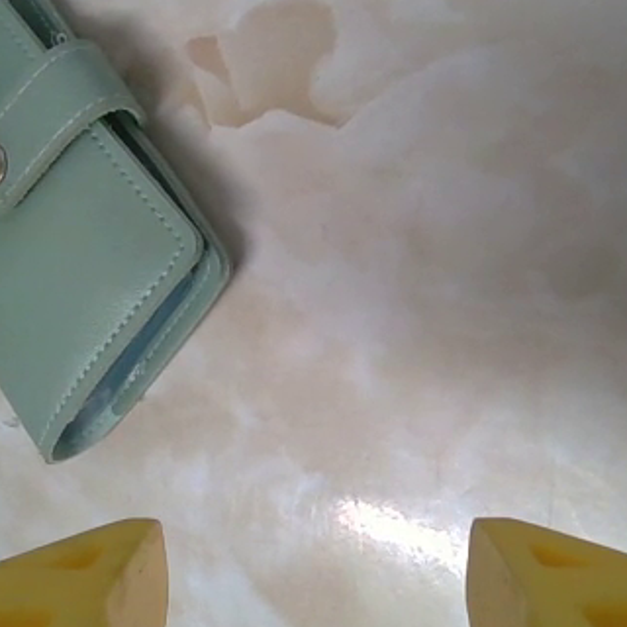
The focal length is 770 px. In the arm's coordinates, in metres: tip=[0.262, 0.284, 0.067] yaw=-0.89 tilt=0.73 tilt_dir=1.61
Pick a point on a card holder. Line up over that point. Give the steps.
Card holder: pixel (79, 265)
Spot straight below the gripper: (496, 449)
Gap right in the picture ≈ -0.089 m
Gap up in the picture ≈ 0.032 m
Picture right, in the arm's axes = (cos(yaw), sin(yaw)) = (cos(-0.89), sin(-0.89)) = (0.629, -0.777)
Picture up, in the arm's axes = (-sin(yaw), cos(yaw)) = (0.777, 0.629)
Move = gap right × picture right + gap up × picture up = -0.089 × (0.629, -0.777) + 0.032 × (0.777, 0.629) = (-0.031, 0.089) m
Goal = tip + move = (0.262, 0.284) + (-0.031, 0.089) = (0.231, 0.373) m
Distance to move = √((-0.031)² + 0.089²) = 0.094 m
Lined up before the move (within 0.02 m)? 0.094 ≥ 0.02, so no
